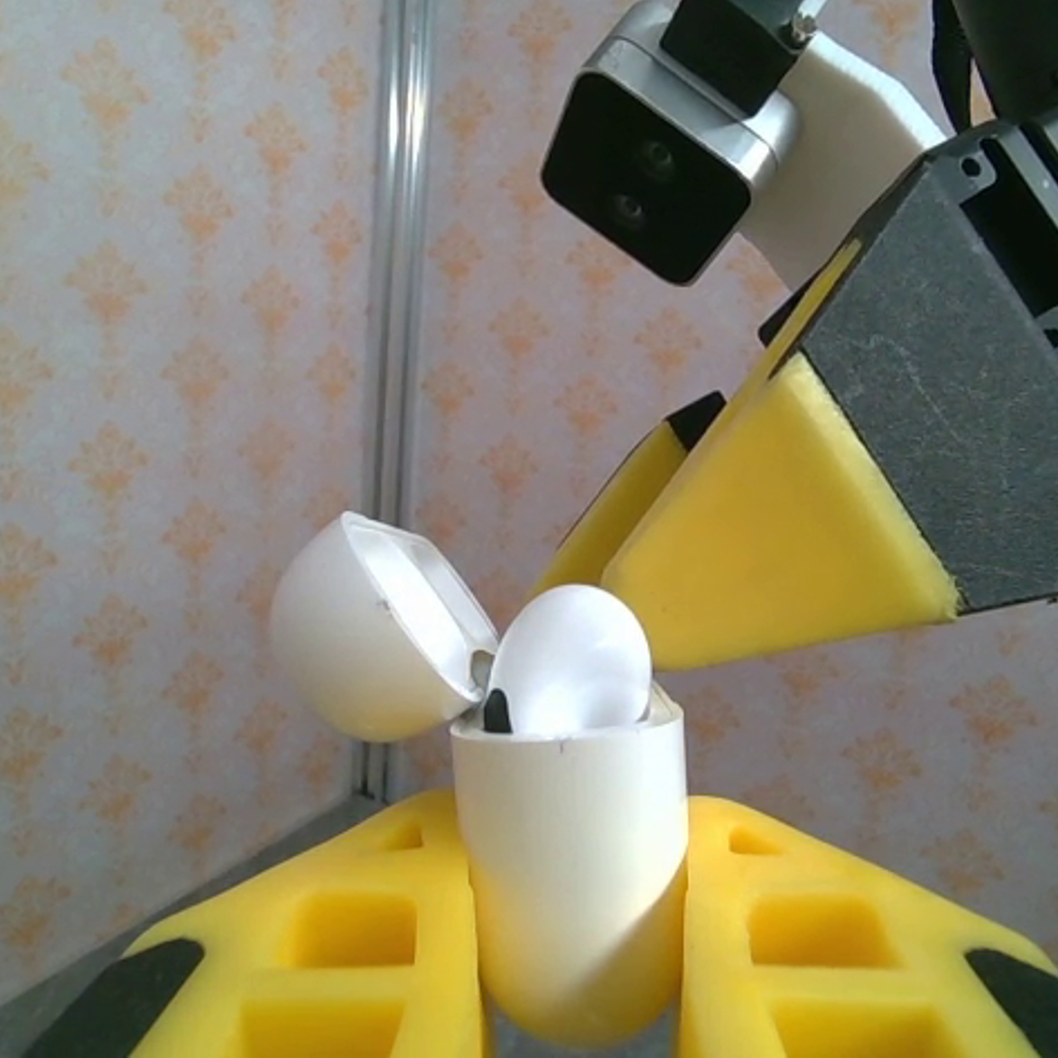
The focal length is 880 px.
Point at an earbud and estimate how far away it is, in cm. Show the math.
Position in the image: (572, 655)
Edge pixels: (496, 660), (648, 660)
Apparent size = 648 - 496 = 152 px
Actual size ≈ 1.4 cm
Distance = focal length · actual size / apparent size = 880 · 1.4 / 152 = 8.1 cm
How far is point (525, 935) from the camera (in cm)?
7.2
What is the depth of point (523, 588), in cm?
81.4
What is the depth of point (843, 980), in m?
0.064
